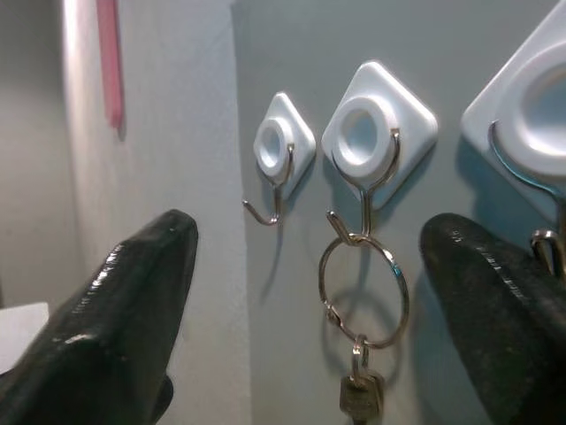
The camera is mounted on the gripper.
- depth reading for the surface at 288,166: 169 mm
- the surface at 485,288 distance to camera: 71 mm
- more distant of the surface at 305,173 / the surface at 532,145: The surface at 305,173
